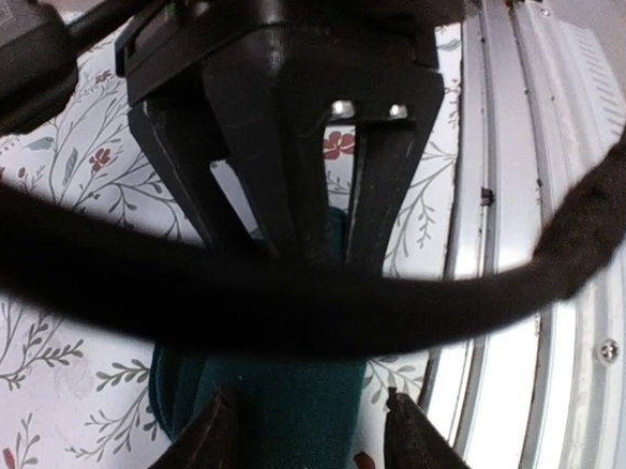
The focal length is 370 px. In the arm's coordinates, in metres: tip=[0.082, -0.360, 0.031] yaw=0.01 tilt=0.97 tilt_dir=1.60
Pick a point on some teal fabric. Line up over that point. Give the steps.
Teal fabric: pixel (298, 407)
Spot straight below the gripper: (309, 409)
Error right in the image ≈ -0.003 m
Error up in the image ≈ 0.000 m
Image right, in the arm's axes = (cos(yaw), sin(yaw)) = (cos(0.01), sin(0.01)) = (1.000, 0.010)
Image up, in the arm's axes = (-sin(yaw), cos(yaw)) = (-0.010, 1.000)
Move = error right × image right + error up × image up = -0.003 × (1.000, 0.010) + 0.000 × (-0.010, 1.000) = (-0.003, 0.000) m
New position = tip + move = (0.082, -0.360) + (-0.003, 0.000) = (0.079, -0.360) m
Distance to move = √((-0.003)² + 0.000²) = 0.003 m
Already lined up (within 0.02 m)? 0.003 < 0.02, so yes
